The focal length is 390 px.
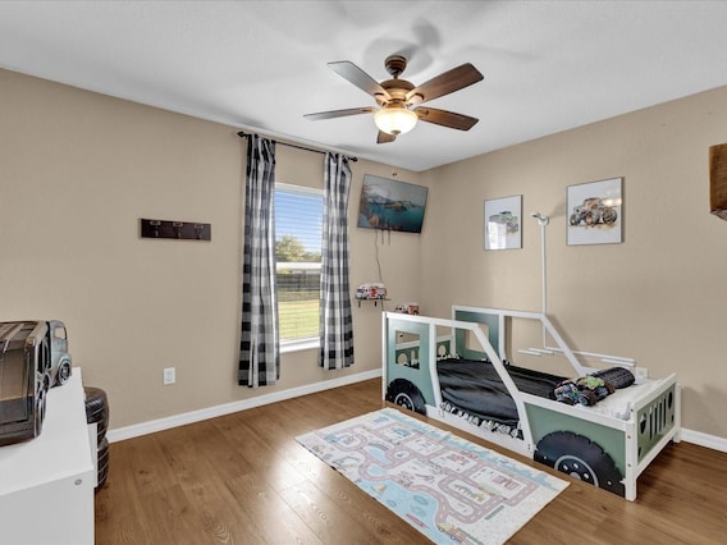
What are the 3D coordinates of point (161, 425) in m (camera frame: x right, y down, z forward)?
(-1.47, 1.12, 2.90)

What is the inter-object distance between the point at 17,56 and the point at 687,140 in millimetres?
4183

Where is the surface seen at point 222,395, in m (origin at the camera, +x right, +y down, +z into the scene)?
(-1.14, 1.00, 3.19)

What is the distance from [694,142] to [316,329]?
10.8 ft

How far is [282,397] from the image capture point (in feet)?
11.4

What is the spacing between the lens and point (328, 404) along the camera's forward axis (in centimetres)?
337

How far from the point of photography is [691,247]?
2.55 metres

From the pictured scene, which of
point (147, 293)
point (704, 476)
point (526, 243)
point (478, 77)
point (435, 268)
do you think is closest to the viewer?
point (478, 77)

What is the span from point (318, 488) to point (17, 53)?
2918 mm

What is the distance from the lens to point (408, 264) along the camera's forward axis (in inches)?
178

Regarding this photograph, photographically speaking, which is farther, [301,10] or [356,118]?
[356,118]

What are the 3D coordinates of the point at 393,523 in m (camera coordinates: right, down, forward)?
(0.14, 1.18, 1.82)

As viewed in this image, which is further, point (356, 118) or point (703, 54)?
point (356, 118)

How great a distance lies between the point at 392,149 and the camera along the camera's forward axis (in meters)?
3.80

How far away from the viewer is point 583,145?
10.1ft

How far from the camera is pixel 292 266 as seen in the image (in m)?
3.65

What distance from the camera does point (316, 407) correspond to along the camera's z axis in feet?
10.9

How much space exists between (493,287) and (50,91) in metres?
3.71

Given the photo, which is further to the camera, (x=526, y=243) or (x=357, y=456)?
(x=526, y=243)

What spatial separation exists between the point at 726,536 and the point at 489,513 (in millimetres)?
1032

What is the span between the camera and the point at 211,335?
3.14m

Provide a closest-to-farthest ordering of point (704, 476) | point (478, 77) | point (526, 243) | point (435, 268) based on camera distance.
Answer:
point (478, 77) < point (704, 476) < point (526, 243) < point (435, 268)

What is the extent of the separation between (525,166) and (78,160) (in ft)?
11.4
